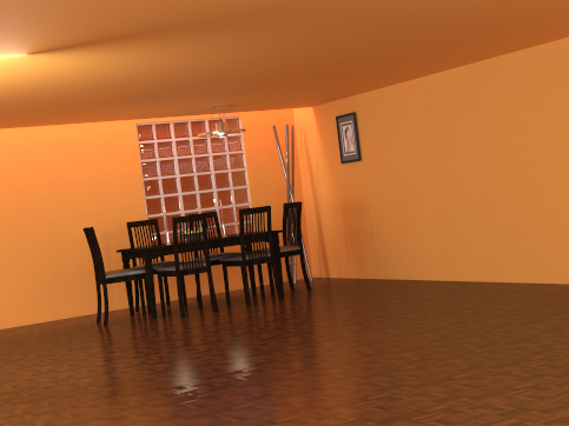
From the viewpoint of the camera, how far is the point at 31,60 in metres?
5.55

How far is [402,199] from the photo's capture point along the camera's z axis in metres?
9.11

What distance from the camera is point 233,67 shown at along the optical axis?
671 centimetres

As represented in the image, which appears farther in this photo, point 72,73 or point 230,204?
point 230,204

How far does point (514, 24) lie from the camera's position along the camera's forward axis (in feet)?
19.9

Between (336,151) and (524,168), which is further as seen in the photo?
(336,151)

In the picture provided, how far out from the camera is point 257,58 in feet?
20.9

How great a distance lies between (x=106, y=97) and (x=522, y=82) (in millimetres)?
2995

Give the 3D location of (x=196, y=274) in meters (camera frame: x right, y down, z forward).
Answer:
(-0.73, 0.52, 8.92)

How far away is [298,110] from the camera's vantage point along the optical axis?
1067cm

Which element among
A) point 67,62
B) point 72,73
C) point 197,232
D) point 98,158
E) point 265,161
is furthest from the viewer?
point 265,161

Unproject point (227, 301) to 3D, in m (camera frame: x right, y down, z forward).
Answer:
(-0.47, 0.76, 9.03)

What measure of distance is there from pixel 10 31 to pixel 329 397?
6.90 ft

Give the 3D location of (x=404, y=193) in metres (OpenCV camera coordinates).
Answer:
(1.05, -0.17, 9.06)

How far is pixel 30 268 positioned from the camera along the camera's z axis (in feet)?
31.4

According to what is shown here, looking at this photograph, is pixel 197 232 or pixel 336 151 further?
pixel 336 151

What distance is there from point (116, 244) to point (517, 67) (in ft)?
14.1

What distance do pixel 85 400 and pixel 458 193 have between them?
411 cm

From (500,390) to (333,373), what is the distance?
3.54 ft

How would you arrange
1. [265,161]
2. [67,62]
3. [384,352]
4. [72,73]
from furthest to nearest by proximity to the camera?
1. [265,161]
2. [72,73]
3. [67,62]
4. [384,352]

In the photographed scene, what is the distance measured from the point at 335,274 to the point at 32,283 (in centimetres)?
284

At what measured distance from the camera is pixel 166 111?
9.14 meters

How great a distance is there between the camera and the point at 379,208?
31.1ft
